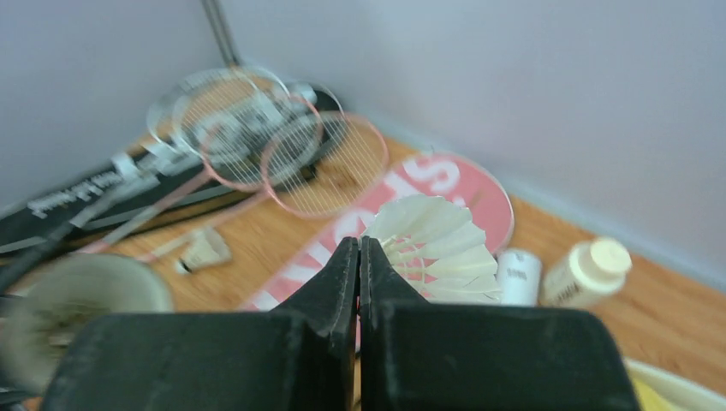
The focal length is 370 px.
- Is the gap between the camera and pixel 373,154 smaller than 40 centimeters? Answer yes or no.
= No
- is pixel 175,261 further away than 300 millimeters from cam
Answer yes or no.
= Yes
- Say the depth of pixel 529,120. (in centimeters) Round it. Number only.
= 58
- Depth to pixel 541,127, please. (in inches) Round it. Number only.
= 23
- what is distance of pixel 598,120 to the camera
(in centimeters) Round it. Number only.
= 51
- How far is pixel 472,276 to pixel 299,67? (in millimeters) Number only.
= 766
